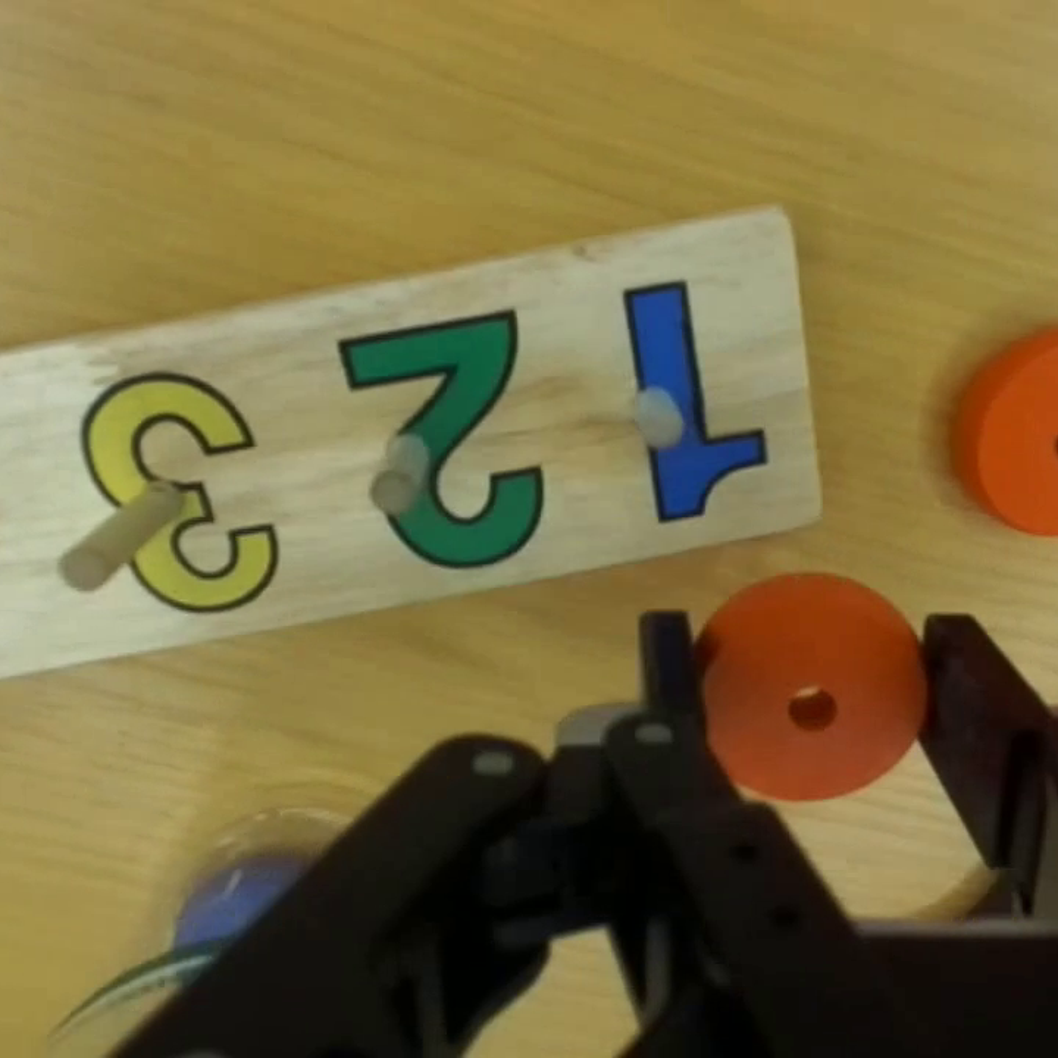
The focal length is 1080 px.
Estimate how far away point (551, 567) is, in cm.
18.9
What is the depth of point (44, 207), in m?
0.171
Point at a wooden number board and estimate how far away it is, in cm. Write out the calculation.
Position in the image: (490, 357)
Opposite edges: (200, 319), (258, 630)
Size in pixels = √((258 - 200)² + (630 - 319)²) = 316 px
Actual size ≈ 5.4 cm
Depth = focal length × actual size / size in pixels = 1080 × 5.4 / 316 = 18.5 cm
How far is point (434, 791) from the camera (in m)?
0.113
